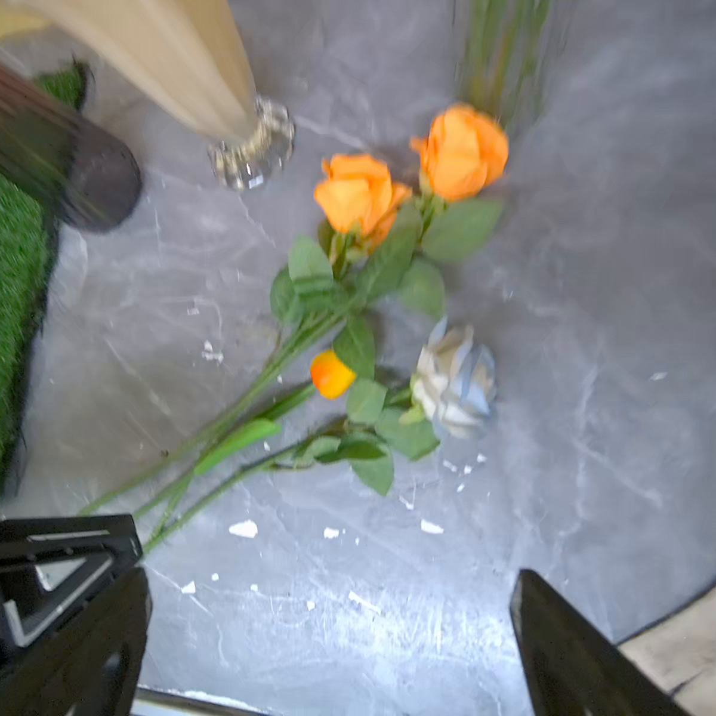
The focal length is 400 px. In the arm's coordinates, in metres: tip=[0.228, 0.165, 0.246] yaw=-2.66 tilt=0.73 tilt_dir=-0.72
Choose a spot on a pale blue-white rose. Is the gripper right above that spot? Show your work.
Pale blue-white rose: at (451, 383)
Spot straight below the gripper: (417, 495)
Gap right in the picture ≈ 0.030 m
Gap up in the picture ≈ 0.076 m
Picture right, in the arm's axes = (cos(yaw), sin(yaw)) = (cos(-2.66), sin(-2.66)) = (-0.886, -0.463)
Picture up, in the arm's axes = (-sin(yaw), cos(yaw)) = (0.463, -0.886)
Move = gap right × picture right + gap up × picture up = 0.030 × (-0.886, -0.463) + 0.076 × (0.463, -0.886) = (0.009, -0.081) m
Target = tip + move = (0.228, 0.165) + (0.009, -0.081) = (0.237, 0.084) m
Length of the move = √(0.009² + (-0.081)²) = 0.081 m
Lined up (within 0.02 m)? 0.081 ≥ 0.02, so no
